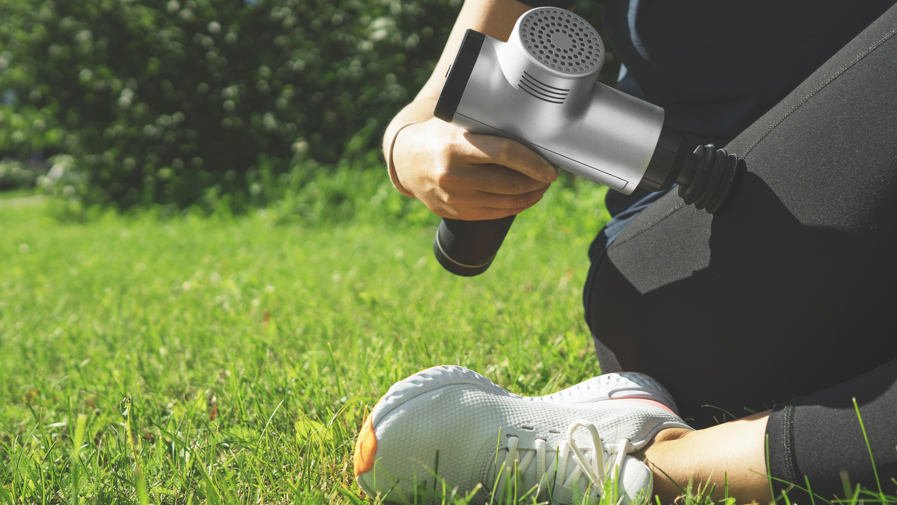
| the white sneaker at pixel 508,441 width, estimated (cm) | 8.4 |
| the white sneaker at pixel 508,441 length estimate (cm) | 25.5 |
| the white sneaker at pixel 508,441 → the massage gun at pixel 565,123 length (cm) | 25.0 |
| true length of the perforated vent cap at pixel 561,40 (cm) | 6.4 |
